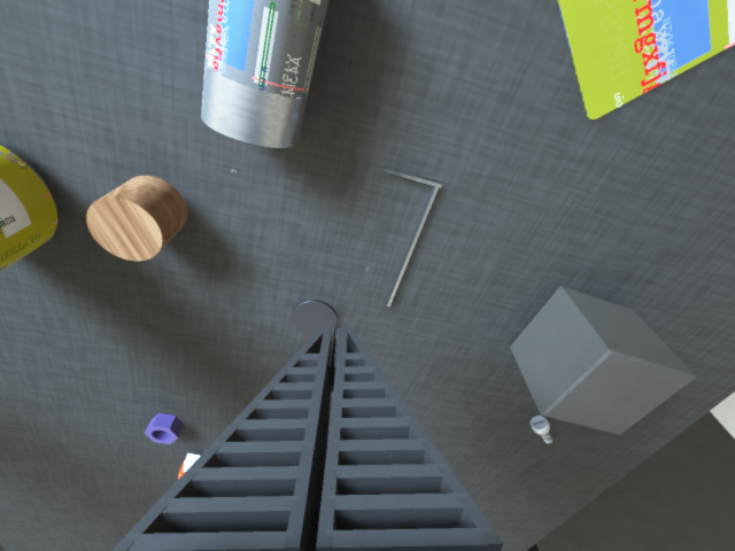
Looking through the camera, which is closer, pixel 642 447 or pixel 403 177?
pixel 403 177

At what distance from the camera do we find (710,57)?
0.131 metres

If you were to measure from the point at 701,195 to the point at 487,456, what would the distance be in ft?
0.721

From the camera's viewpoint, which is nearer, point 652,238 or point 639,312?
point 652,238

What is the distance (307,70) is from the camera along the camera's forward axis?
113mm

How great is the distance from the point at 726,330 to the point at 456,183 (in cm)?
18.7

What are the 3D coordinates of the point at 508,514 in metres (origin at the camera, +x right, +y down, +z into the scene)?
(0.131, 0.223, 0.336)

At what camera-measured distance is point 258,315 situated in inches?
7.84

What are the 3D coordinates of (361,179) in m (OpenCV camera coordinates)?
(-0.003, -0.042, 0.156)

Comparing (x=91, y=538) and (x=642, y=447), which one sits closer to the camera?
(x=642, y=447)

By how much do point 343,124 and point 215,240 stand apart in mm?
82

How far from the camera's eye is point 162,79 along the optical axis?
5.31 inches

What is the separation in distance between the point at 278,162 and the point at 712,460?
2.905 meters

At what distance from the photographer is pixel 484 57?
13.1cm

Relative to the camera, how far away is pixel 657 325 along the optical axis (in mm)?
204

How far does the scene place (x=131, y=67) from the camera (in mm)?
132

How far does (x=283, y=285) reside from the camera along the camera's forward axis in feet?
0.616

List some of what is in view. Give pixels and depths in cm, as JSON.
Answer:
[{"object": "cube", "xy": [596, 363], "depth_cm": 15.4}, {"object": "bolt", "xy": [541, 427], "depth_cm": 24.2}, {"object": "nut", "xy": [167, 425], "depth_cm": 24.3}, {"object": "hex key", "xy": [420, 223], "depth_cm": 16.5}, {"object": "battery", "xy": [260, 68], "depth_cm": 10.4}, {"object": "cylinder", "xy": [137, 217], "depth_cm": 13.9}]
